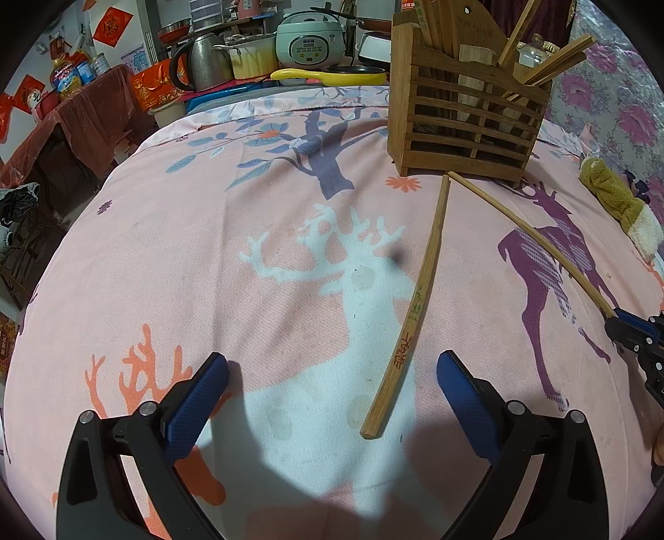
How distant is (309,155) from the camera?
218 millimetres

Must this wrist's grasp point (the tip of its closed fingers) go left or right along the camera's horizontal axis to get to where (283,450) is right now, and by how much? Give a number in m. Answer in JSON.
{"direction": "left", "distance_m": 0.021}

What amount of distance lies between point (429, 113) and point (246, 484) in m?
0.26

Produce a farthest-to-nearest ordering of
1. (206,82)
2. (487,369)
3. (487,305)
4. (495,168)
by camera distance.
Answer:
(206,82) > (495,168) > (487,305) > (487,369)

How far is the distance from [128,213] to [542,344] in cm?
35.7

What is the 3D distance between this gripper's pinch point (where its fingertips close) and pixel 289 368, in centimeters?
2.8

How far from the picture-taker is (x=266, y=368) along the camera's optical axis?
0.361 feet

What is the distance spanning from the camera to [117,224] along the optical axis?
0.18m

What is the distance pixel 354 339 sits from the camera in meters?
0.12

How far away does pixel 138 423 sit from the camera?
2.10 inches

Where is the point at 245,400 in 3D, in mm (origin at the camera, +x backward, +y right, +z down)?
(-101, -39, 52)

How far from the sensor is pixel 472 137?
176 millimetres

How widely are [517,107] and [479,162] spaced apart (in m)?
0.07

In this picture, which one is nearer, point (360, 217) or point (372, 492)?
point (372, 492)

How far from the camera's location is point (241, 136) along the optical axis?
0.27m

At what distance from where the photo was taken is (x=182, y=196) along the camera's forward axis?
7.55 inches

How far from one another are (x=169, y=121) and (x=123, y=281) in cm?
181.7

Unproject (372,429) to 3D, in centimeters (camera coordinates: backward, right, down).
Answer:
(-9.5, 1.7, 6.2)

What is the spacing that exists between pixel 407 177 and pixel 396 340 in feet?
0.49

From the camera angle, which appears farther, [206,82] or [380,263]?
[206,82]

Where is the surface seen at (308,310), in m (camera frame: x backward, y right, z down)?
(-0.127, -0.013, 0.014)

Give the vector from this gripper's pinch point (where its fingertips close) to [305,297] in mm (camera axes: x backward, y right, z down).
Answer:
(-1, -14, -28)

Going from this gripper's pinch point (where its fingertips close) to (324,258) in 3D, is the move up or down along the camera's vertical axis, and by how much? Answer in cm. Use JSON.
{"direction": "up", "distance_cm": 4.9}

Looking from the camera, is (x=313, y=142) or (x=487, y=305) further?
(x=313, y=142)

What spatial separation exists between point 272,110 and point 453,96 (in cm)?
28.5

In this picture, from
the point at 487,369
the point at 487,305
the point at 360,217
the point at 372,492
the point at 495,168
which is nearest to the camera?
the point at 372,492

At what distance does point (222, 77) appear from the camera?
0.58 meters
